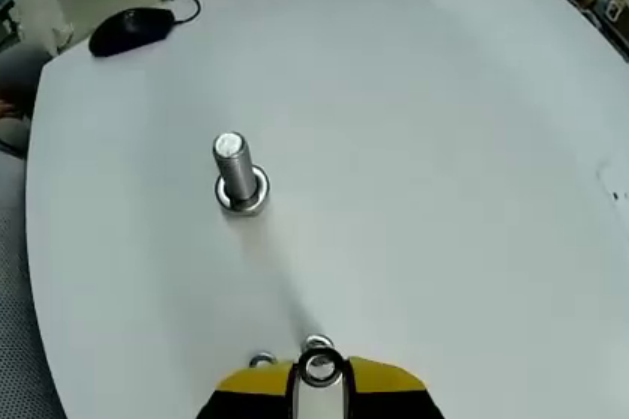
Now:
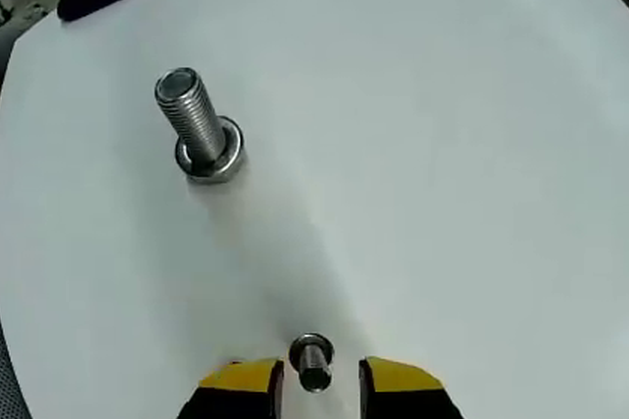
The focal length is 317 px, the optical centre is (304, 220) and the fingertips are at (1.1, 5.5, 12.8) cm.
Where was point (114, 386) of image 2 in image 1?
[147, 386]
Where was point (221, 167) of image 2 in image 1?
[251, 205]
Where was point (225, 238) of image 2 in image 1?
[252, 261]
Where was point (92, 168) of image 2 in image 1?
[130, 193]
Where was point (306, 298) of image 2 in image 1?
[320, 313]
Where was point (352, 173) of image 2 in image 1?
[354, 209]
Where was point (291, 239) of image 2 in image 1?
[307, 264]
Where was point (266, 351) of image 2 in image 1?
[284, 357]
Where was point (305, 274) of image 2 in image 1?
[319, 292]
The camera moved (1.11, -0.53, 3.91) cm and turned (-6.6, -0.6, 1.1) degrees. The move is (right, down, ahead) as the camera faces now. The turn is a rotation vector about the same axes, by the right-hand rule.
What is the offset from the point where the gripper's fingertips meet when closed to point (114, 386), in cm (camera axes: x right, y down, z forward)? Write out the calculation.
Match in image 1: (147, 386)
Lens distortion: too large to triangulate
Depth by eye ≈ 14.5 cm
Right of the camera ≈ -11.3 cm
Down from the camera ≈ 10.0 cm
From the fingertips = (right, down, depth) - fingertips = (-11.3, 10.0, 14.5) - (1.1, 5.5, 12.8) = (-12.4, 4.5, 1.7) cm
Would closing now pinch that exact spot? no
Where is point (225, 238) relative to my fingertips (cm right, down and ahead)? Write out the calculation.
Match in image 1: (252, 261)
Lens distortion: small
With the camera's turn undone = (252, 261) rotated by (6.6, 0.6, -1.1) degrees = (256, 225)
Parallax in x = 256 - 225 = 31 px
Pixels from centre = 256 - 304 = -48 px
Depth = (focal length · move right - pixels from centre · move ahead) / parallax = (317 · 1.11 - (-48) · 3.91) / 31 = (351.87 - (-187.68)) / 31 = 539.55 / 31 = 17.4 cm
Right of the camera = (x - centre x) · depth / focal length = (225 - 304) · 17.4 / 317 = -4.3 cm
Down from the camera = (y - centre y) · depth / focal length = (238 - 220) · 17.4 / 317 = 1.0 cm
From the fingertips = (right, down, depth) - fingertips = (-4.3, 1.0, 17.4) - (1.1, 5.5, 12.8) = (-5.4, -4.5, 4.6) cm
Would closing now pinch that exact spot? no
